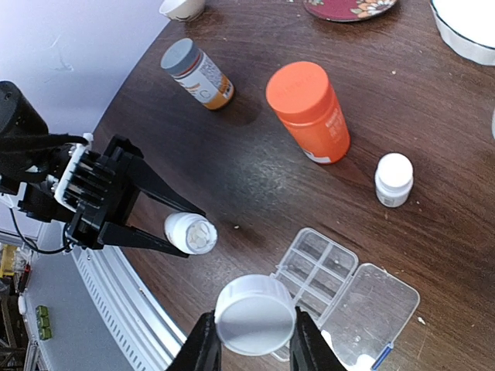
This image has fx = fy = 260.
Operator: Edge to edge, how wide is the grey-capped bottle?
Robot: roughly 5 centimetres
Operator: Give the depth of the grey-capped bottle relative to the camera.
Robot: roughly 31 centimetres
